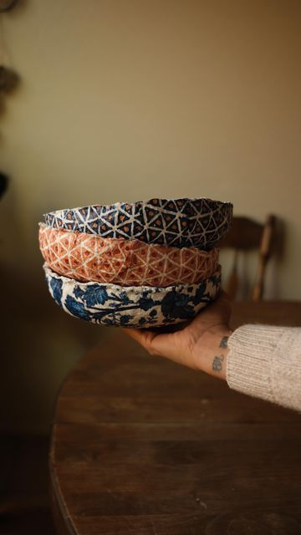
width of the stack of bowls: 0.181 meters
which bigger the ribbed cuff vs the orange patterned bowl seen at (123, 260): the orange patterned bowl
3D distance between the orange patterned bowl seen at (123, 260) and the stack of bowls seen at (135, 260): 0.012 meters
